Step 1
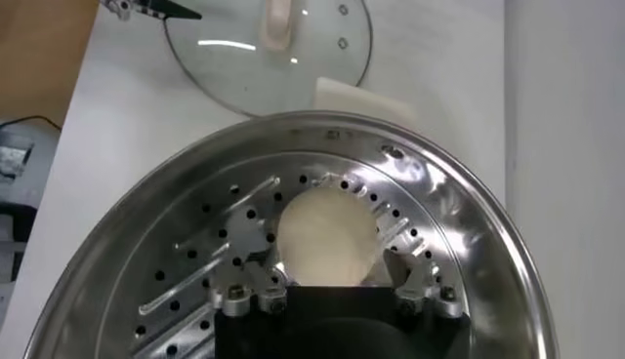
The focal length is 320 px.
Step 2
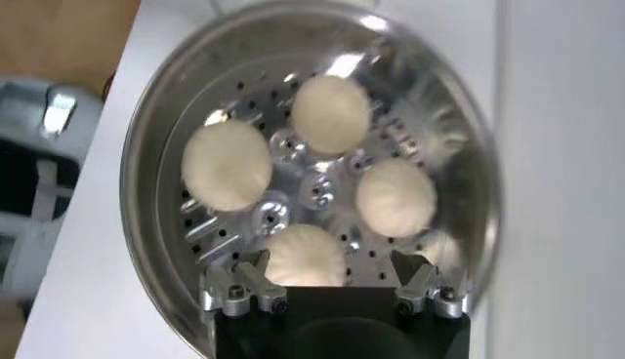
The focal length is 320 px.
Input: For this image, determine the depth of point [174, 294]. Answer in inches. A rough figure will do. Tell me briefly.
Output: Close to 9 inches.
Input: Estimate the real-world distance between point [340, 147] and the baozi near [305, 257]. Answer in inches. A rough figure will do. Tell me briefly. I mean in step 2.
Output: approx 4 inches
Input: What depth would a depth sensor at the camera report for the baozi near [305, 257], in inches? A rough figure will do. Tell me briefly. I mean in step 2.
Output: The depth is 10 inches.
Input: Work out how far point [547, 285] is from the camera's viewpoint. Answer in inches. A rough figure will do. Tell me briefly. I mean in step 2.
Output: About 16 inches.
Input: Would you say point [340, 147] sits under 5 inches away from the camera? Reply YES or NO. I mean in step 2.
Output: NO
